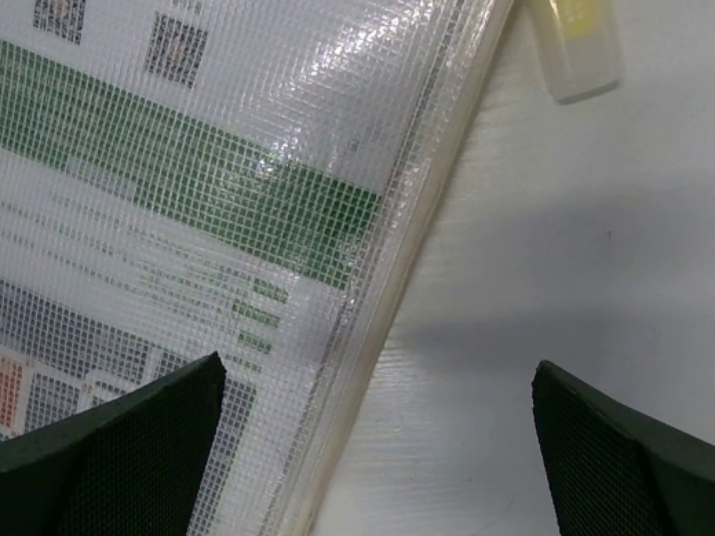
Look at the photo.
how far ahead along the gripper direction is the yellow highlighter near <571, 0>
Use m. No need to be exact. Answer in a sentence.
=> Along the tool axis, the yellow highlighter near <571, 0> sits beyond the tool tip by 0.10 meters.
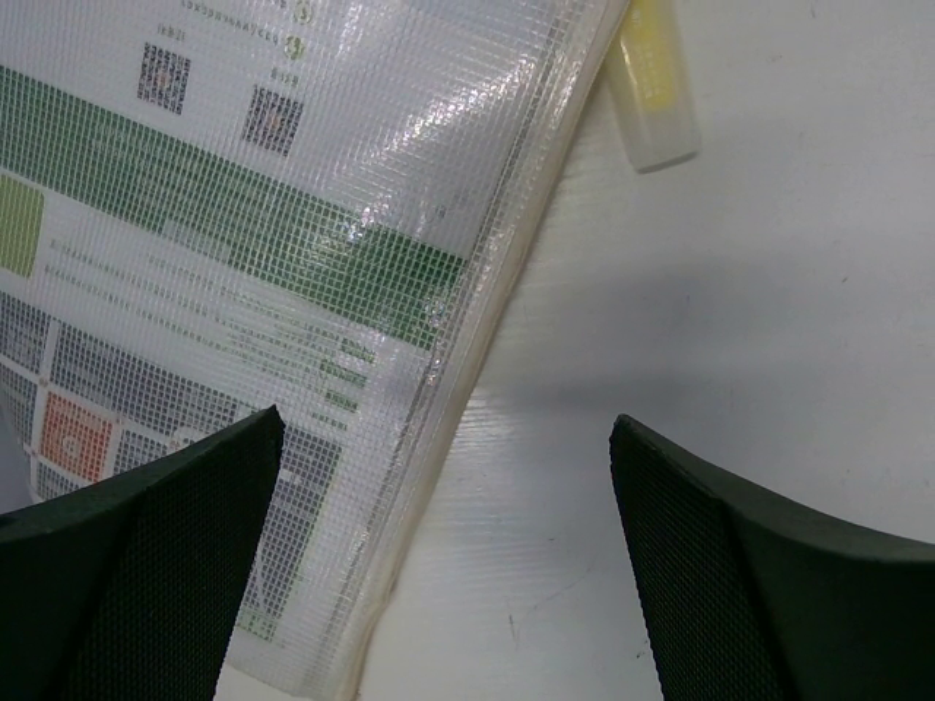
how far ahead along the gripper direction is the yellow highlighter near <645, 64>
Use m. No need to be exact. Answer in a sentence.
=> Along the tool axis, the yellow highlighter near <645, 64> sits beyond the tool tip by 0.11 meters.
